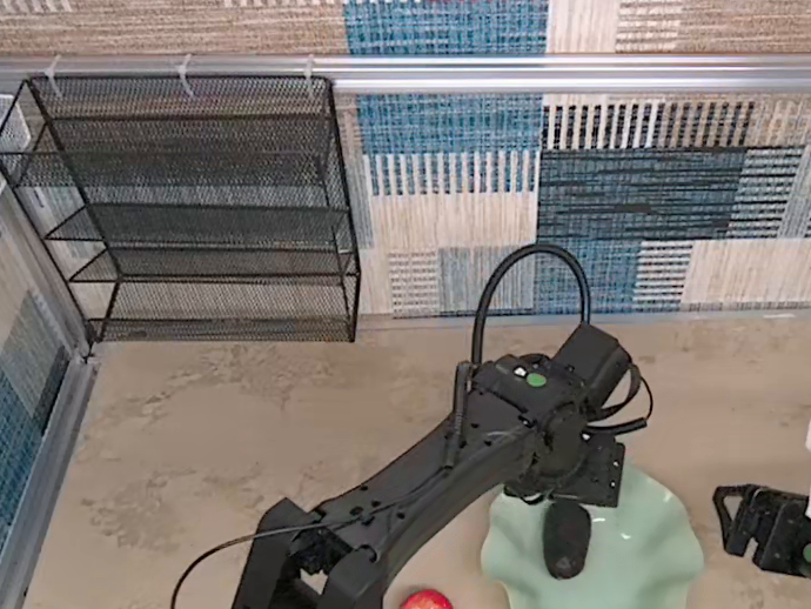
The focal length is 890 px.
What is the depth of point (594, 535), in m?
1.000
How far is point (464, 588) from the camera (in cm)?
98.4
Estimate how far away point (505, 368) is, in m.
0.710
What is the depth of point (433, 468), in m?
0.622
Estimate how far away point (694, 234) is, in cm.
117.6
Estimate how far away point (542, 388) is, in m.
0.695
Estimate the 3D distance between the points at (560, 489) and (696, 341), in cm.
48.0
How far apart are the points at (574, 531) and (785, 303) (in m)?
0.529
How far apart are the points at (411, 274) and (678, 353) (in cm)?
37.6
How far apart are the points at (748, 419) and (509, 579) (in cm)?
39.2
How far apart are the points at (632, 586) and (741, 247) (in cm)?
50.1
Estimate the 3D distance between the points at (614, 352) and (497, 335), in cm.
46.3
